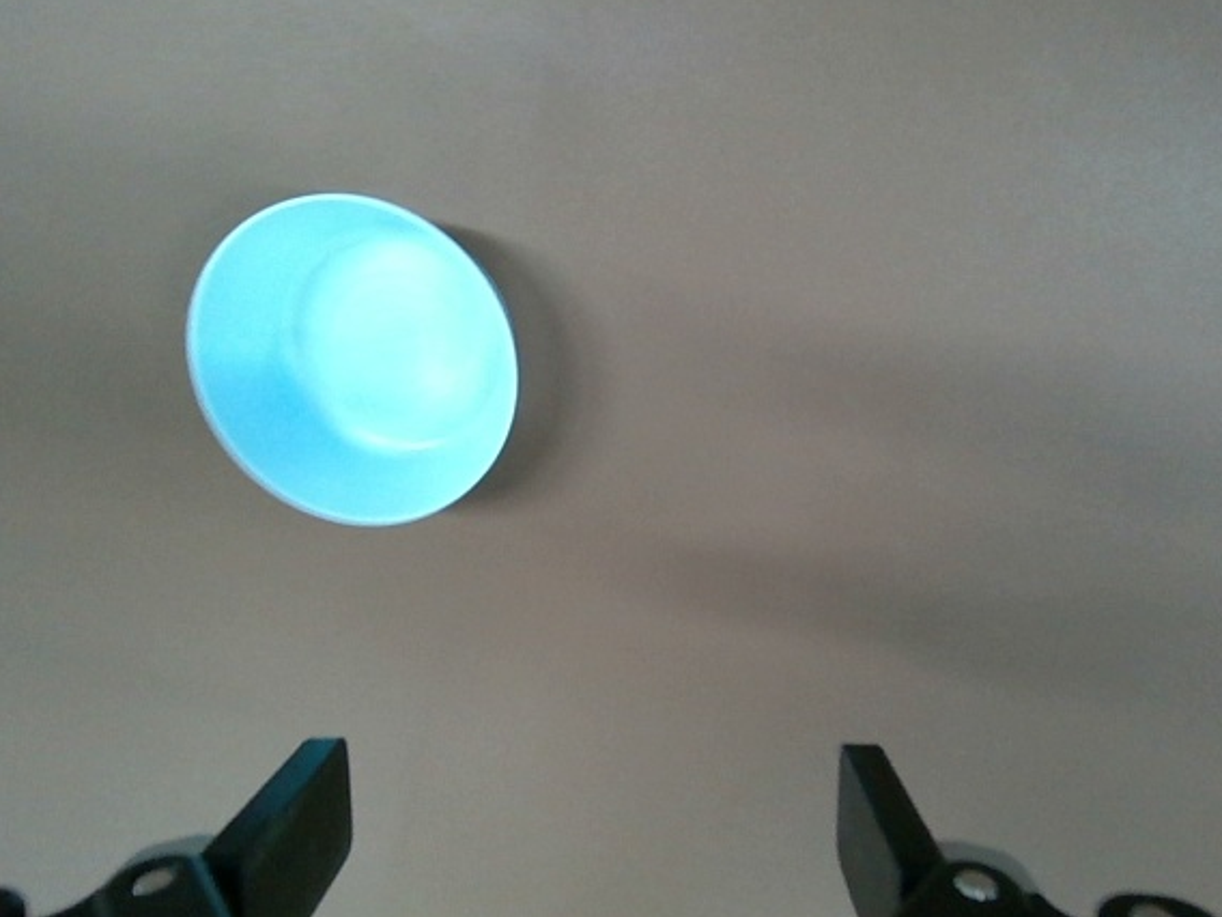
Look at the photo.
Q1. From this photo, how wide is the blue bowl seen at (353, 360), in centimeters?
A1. 11.9

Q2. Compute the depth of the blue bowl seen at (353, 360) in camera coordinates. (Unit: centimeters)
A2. 33.4

